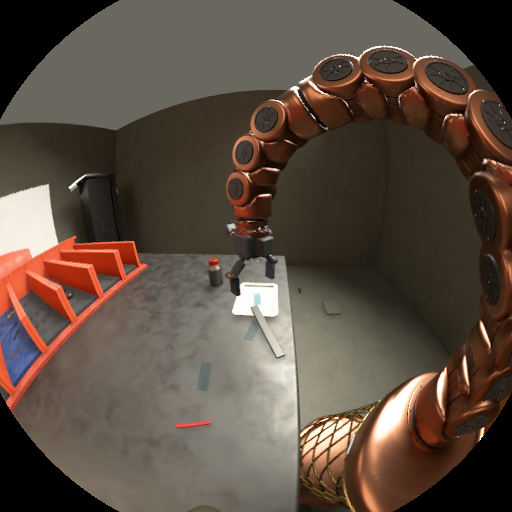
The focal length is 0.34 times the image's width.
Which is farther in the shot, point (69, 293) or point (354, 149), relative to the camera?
point (354, 149)

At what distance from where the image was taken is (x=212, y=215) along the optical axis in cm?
239.5

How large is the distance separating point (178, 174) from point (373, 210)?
290.9 cm

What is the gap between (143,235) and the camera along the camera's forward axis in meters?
2.626

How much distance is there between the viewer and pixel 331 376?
936 mm

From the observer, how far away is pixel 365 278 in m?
2.129

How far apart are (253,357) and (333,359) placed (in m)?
1.025

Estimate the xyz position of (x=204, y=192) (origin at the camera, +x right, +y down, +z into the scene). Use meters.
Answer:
(-0.723, -0.891, 2.274)

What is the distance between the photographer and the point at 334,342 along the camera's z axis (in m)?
1.225

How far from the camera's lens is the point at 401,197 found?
1.640m

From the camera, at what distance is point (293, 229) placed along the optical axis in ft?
7.765

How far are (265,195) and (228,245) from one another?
228.1cm

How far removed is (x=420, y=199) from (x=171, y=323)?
2.448 metres

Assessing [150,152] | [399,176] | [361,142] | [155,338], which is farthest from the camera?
[150,152]

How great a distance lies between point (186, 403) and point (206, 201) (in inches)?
94.12

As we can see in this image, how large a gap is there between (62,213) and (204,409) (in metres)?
2.886

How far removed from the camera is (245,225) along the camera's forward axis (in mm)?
330

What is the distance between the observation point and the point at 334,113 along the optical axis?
0.516ft

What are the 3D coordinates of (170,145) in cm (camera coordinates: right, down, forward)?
(-126.7, -163.7, 201.6)

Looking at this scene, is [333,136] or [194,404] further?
[333,136]

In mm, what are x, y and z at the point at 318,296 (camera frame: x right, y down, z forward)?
(702, 455, 1844)

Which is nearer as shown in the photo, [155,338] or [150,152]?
[155,338]

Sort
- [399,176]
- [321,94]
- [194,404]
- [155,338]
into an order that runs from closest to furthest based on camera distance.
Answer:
[321,94], [194,404], [155,338], [399,176]
